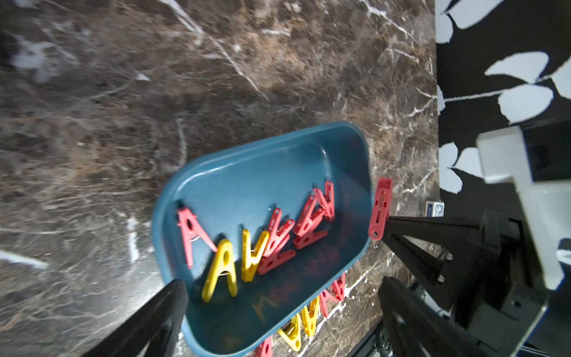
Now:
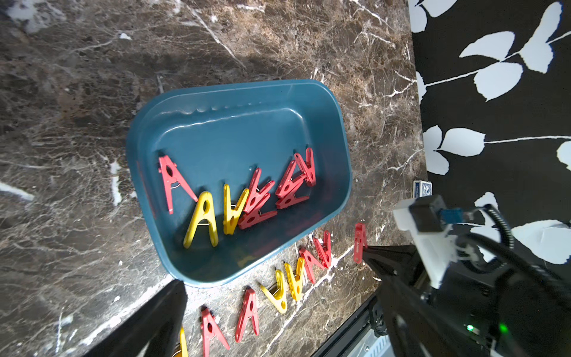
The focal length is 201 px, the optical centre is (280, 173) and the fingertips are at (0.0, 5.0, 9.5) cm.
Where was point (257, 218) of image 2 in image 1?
[276, 261]
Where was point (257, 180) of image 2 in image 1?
[277, 222]
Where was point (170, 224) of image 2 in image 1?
[189, 277]
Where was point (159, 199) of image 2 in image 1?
[177, 253]
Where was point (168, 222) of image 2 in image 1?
[186, 276]
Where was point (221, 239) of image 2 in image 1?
[239, 288]
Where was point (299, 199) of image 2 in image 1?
[318, 236]
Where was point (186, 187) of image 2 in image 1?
[205, 238]
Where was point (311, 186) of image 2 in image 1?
[329, 221]
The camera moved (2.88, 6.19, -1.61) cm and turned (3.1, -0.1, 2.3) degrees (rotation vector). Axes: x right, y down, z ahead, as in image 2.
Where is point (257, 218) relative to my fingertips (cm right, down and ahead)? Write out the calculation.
Match in image 1: (276, 261)
Lens distortion: small
Corrected for the turn = (276, 261) rotated by (-3.1, 0.1, -2.3) degrees = (280, 274)
Parallax in y = 274 − 218 = 56 px
Pixels from centre = 274 − 173 = 101 px
Depth = (focal length × move down − pixels from centre × move ahead) / parallax = (201 × 6.19 − 101 × (-1.61)) / 56 = (1244.19 − (-162.61)) / 56 = 1406.8 / 56 = 25.1 cm
Right of the camera ≈ -2.8 cm
Down from the camera ≈ 5.2 cm
From the fingertips = (right, down, depth) − fingertips = (-2.8, 5.2, 25.1) − (0.0, 5.0, 9.5) = (-2.8, 0.2, 15.6) cm
Between the fingers? no
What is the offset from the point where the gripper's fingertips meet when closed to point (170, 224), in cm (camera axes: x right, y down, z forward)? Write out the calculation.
Match in image 1: (189, 277)
Lens distortion: small
Corrected for the turn = (189, 277) rotated by (-3.1, 0.1, -2.3) degrees = (191, 295)
Parallax in y = 295 − 224 = 71 px
Pixels from centre = 295 − 173 = 122 px
Depth = (focal length × move down − pixels from centre × move ahead) / parallax = (201 × 6.19 − 122 × (-1.61)) / 71 = (1244.19 − (-196.42)) / 71 = 1440.61 / 71 = 20.3 cm
Right of the camera ≈ -11.1 cm
Down from the camera ≈ 4.9 cm
From the fingertips = (right, down, depth) − fingertips = (-11.1, 4.9, 20.3) − (0.0, 5.0, 9.5) = (-11.1, -0.1, 10.8) cm
Between the fingers? no
